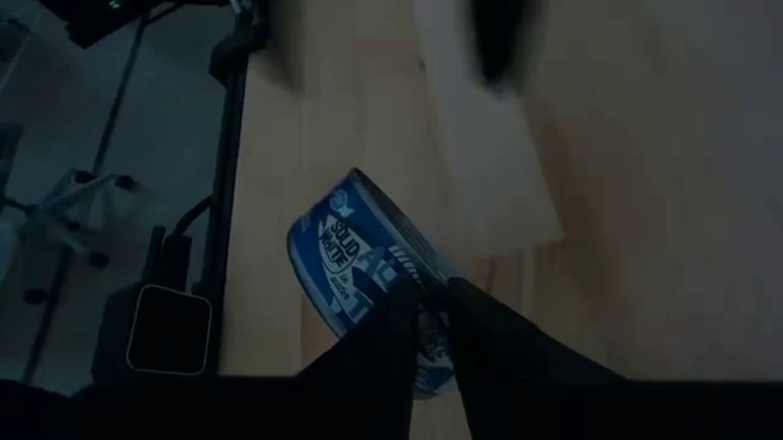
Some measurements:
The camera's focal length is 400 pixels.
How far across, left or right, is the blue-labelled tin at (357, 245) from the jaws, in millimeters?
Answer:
21 mm to the left to line up with the blue-labelled tin at (357, 245).
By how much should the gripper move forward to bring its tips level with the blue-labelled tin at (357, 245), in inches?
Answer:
Still 0.5 in.
